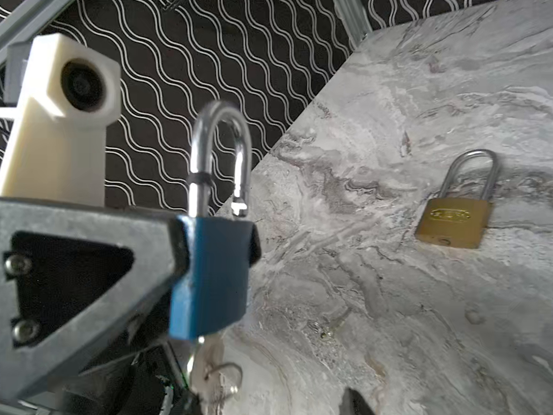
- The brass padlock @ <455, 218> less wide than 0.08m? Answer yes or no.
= Yes.
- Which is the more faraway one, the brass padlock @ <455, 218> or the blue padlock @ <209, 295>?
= brass padlock
